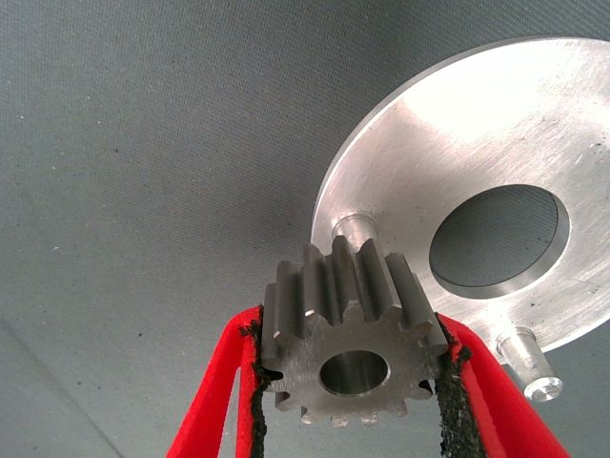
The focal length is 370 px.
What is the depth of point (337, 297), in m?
0.076
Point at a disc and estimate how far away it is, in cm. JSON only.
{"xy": [509, 114], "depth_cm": 10.9}
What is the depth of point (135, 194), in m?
0.126
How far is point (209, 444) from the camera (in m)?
0.062
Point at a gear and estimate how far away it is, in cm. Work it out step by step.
Pixel: (355, 341)
Endpoints: (261, 356), (431, 308)
Apparent span = sqrt((431 - 261)^2 + (356 - 308)^2) = 177 px
True span ≈ 3.6 cm
Depth = focal length * true span / apparent span = 370 * 3.6 / 177 = 7.5 cm
